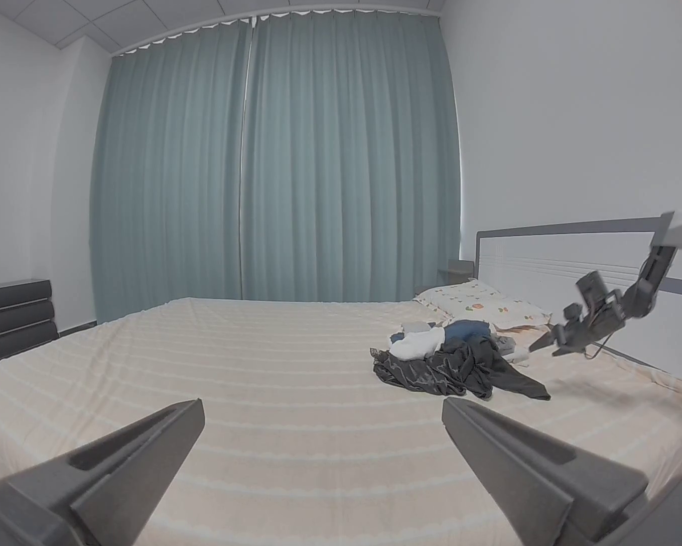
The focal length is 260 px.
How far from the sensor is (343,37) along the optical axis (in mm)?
1762

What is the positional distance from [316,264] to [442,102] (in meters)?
1.677

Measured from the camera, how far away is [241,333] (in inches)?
38.39

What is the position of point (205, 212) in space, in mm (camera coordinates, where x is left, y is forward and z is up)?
(1073, 1877, 484)

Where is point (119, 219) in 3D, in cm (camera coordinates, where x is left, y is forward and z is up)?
(198.8, 185.0, 49.4)

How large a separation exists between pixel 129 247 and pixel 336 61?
2398 millimetres

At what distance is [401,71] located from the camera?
180.7cm

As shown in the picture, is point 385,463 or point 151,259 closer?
point 385,463

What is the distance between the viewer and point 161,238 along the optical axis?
1885mm

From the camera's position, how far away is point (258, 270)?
1.940m

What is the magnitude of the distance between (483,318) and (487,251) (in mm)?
668

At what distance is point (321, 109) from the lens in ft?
5.994

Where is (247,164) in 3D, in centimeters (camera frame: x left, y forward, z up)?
(71.3, 185.2, 84.9)

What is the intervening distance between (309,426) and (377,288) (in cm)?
157.0

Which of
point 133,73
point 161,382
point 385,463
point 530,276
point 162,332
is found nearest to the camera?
point 385,463

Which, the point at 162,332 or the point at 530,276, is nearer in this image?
the point at 162,332

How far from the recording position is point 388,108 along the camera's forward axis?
184.0 centimetres

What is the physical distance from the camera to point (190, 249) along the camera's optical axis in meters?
1.902

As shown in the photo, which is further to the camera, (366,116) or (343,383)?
(366,116)

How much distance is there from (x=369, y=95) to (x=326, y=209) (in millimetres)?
988

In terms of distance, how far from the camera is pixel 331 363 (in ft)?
2.432

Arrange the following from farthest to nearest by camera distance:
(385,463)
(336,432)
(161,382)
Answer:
1. (161,382)
2. (336,432)
3. (385,463)

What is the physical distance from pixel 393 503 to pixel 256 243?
73.55 inches
